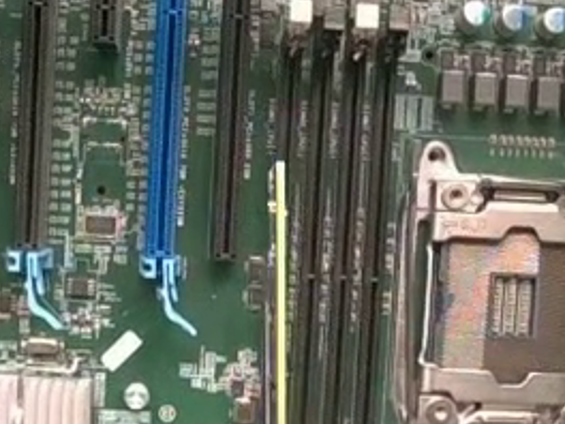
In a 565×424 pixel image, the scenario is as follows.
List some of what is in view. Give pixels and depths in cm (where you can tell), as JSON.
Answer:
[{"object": "motherboard", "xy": [82, 153], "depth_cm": 26.6}, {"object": "ram", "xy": [283, 345]}, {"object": "open processor socket", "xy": [510, 288], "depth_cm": 28.1}]

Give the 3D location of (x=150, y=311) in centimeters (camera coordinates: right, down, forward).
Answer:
(-4.3, 3.2, 26.9)

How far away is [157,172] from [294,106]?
4.9 centimetres

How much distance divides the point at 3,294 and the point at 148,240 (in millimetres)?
51

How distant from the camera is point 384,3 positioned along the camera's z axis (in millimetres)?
276

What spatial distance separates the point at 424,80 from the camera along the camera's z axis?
0.913 ft

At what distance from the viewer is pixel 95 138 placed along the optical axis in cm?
26.7

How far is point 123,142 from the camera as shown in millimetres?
268

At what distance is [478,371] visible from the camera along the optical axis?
0.908ft

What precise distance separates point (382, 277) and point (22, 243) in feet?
0.37

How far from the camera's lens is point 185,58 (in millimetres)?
269

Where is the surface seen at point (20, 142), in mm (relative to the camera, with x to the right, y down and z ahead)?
(-81, -22, 258)

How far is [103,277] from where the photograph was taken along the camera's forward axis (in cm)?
26.7

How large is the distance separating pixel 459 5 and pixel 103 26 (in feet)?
0.38

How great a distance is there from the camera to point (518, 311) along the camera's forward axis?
0.28 metres
